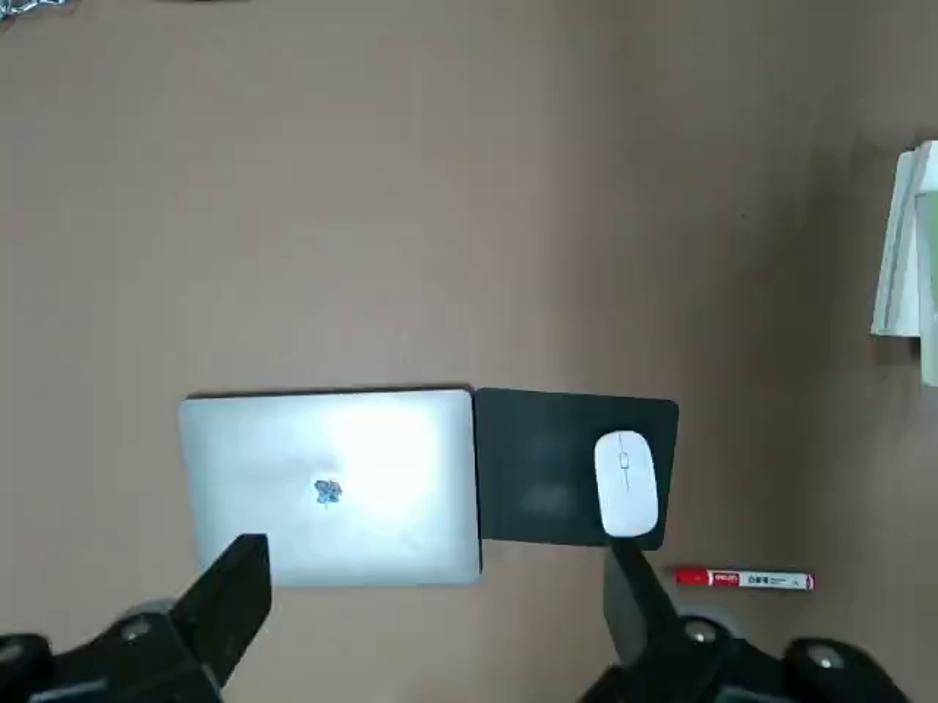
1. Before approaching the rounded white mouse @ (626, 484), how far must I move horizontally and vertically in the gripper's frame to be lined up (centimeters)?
Right: 15.5 centimeters and down: 12.4 centimeters.
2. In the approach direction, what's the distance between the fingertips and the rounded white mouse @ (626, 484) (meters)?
About 0.399 meters.
